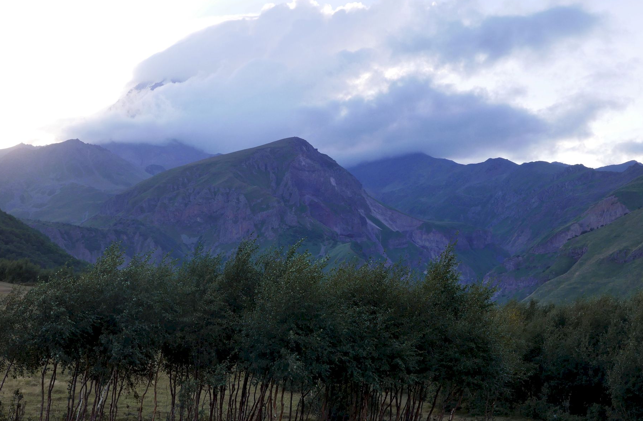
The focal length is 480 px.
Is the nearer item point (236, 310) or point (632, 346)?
point (236, 310)

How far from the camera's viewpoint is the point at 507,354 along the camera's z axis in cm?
3558

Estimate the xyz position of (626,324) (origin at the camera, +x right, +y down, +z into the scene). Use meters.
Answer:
(30.11, 11.30, 47.10)

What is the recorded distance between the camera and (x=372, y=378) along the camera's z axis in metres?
28.3

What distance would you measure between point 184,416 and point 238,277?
1253 centimetres

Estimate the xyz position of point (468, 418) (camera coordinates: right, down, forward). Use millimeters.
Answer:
(15308, 21630, 49636)

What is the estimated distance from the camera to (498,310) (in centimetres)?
5123

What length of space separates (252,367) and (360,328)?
6.77 metres

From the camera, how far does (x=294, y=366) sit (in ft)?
81.7

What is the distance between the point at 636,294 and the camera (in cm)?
5304

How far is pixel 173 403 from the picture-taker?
102ft

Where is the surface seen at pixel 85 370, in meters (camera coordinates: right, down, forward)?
(-13.64, 9.26, 27.80)

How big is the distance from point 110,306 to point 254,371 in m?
8.87

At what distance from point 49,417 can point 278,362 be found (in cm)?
1947

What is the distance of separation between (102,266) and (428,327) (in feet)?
69.1

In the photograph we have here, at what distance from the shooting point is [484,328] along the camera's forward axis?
107 feet

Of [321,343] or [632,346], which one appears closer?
[321,343]

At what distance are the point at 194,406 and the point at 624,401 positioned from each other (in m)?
36.4

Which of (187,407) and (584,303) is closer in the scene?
(187,407)

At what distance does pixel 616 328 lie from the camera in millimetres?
48221

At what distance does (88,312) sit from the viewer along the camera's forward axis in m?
26.0

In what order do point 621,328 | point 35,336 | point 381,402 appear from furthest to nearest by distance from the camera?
point 621,328
point 381,402
point 35,336

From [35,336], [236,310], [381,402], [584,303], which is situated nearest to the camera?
[35,336]
